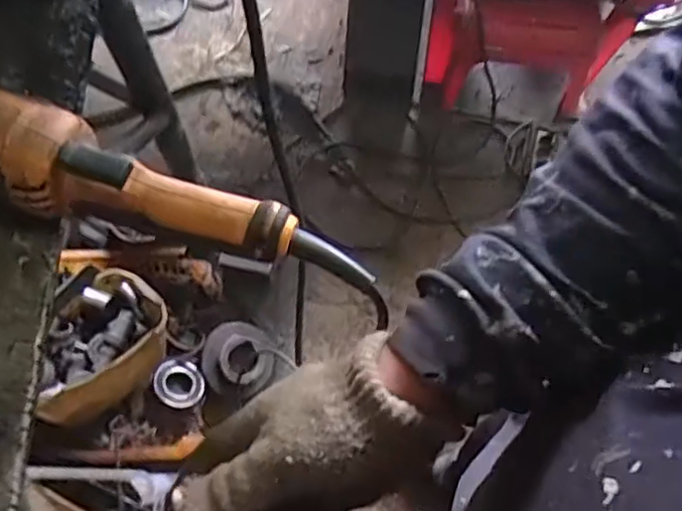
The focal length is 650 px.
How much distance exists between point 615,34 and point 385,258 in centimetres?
62.3

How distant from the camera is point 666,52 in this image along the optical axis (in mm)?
326

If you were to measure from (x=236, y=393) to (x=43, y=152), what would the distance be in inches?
35.54

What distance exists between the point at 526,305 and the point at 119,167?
22.6 cm

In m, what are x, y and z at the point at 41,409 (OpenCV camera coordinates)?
(-0.459, 0.237, 0.999)

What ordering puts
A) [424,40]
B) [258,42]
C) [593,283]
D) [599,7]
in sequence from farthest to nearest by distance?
1. [424,40]
2. [599,7]
3. [258,42]
4. [593,283]

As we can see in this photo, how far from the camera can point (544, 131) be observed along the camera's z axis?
141.8 cm

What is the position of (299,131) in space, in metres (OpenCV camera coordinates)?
(-0.091, -0.275, 1.442)

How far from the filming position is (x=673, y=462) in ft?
0.798

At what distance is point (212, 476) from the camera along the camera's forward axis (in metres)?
0.303

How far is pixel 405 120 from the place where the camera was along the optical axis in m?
1.420

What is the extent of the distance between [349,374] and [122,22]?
569 mm

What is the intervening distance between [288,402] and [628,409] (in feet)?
0.495

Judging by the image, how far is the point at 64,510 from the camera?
94.5cm

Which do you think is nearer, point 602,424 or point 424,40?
point 602,424

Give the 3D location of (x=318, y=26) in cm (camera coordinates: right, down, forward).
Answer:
(-5.2, -53.6, 152.3)

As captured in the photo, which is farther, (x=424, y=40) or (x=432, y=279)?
(x=424, y=40)

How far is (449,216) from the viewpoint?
1.351 meters

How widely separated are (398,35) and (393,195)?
357 mm

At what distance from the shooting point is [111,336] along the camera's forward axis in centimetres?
105.8

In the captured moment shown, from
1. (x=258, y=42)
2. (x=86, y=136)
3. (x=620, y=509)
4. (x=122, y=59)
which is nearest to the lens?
(x=620, y=509)

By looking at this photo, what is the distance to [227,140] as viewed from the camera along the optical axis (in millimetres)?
1417

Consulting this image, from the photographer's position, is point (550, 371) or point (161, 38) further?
point (161, 38)
